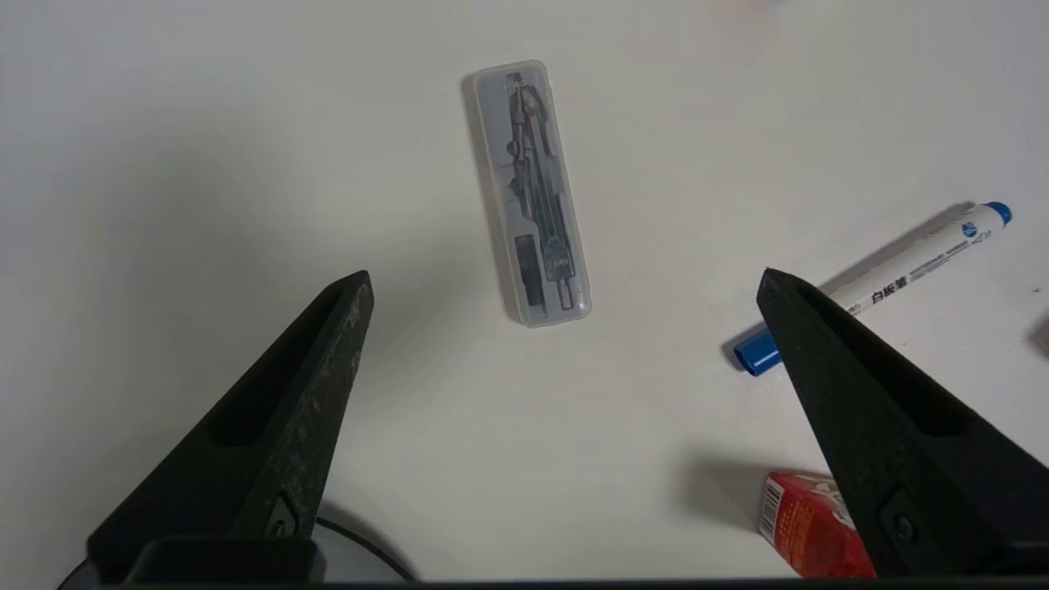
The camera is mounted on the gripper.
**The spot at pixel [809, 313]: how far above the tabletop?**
roughly 17.0 cm

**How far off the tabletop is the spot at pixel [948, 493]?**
roughly 20.5 cm

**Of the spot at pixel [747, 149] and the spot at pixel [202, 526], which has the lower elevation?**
the spot at pixel [747, 149]

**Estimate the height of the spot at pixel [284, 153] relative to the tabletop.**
roughly 0.0 cm

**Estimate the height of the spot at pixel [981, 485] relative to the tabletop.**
roughly 20.6 cm

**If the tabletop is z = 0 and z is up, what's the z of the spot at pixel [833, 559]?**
roughly 6.5 cm

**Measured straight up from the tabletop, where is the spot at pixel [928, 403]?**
roughly 19.1 cm

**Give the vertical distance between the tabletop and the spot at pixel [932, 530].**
roughly 20.2 cm

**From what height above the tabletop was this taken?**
roughly 27.3 cm

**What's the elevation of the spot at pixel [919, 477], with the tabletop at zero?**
roughly 20.0 cm

